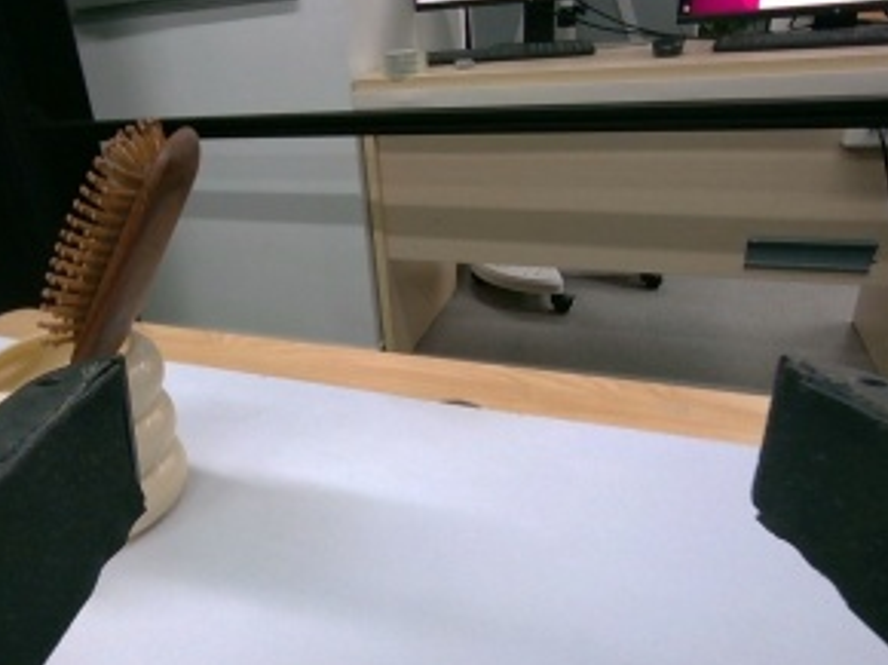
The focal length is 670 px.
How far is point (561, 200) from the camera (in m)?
1.409
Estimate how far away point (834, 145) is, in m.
1.163
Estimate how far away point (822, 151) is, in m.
1.177
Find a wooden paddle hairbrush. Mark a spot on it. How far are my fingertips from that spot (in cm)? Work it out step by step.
Where the fingertips would meet: pixel (436, 387), depth ≈ 11.2 cm
Wooden paddle hairbrush: pixel (127, 209), depth ≈ 29.0 cm
Forward = object depth - fingertip depth = 29.0 - 11.2 = 17.8 cm
Right of the fingertips ≈ -12.1 cm
Down from the fingertips ≈ -6.5 cm
Straight-line distance = √(forward² + right² + down²) = √(17.8² + (-12.1)² + (-6.5)²) = 22.5 cm
